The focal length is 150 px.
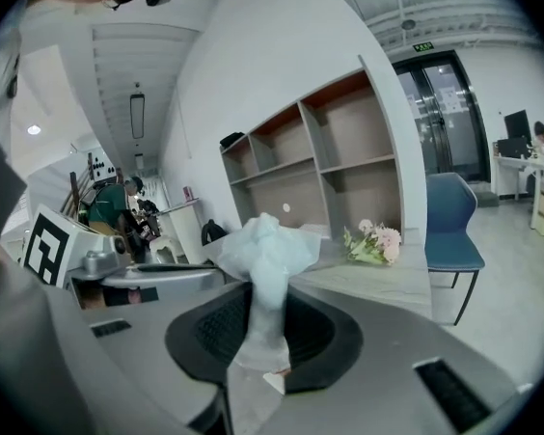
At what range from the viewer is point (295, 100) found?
45.1cm

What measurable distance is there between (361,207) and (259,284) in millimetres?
618

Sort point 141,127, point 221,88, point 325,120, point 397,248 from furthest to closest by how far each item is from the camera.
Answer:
point 141,127 > point 221,88 > point 325,120 > point 397,248

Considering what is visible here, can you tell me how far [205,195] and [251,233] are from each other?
1.73 m

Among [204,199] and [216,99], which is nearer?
[216,99]

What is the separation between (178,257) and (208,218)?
81.1cm

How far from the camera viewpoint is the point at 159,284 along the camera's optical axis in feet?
0.30

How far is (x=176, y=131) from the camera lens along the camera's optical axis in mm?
1796

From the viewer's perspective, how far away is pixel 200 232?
1651 millimetres

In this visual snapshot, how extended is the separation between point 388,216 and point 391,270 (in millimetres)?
277

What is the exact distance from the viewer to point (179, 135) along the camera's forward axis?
171.7 centimetres

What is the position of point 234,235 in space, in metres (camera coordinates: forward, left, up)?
(0.119, 0.031, -0.016)

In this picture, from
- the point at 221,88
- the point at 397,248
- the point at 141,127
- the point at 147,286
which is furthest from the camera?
the point at 141,127

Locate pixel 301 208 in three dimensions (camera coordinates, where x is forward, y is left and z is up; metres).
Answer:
(0.792, -0.163, 0.047)

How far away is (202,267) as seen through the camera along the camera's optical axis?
0.14 metres

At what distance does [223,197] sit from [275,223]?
1321 millimetres

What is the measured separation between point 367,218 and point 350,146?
1.010ft

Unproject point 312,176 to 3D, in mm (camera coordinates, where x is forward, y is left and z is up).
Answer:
(674, -200, 195)

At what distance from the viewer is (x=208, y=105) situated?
1008 mm

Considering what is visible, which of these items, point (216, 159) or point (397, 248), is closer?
point (397, 248)

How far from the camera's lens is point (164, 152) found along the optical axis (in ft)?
9.12

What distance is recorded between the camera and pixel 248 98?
721 mm
